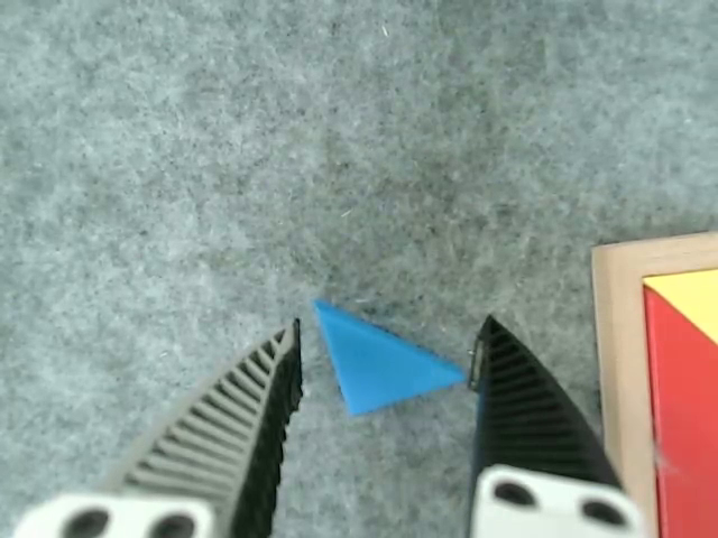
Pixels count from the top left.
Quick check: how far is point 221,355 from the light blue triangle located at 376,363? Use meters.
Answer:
0.043
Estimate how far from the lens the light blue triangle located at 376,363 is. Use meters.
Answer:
0.137
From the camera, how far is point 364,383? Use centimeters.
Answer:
13.8
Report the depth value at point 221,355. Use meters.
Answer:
0.141
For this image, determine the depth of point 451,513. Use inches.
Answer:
5.9
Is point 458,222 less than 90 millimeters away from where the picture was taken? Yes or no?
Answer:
no
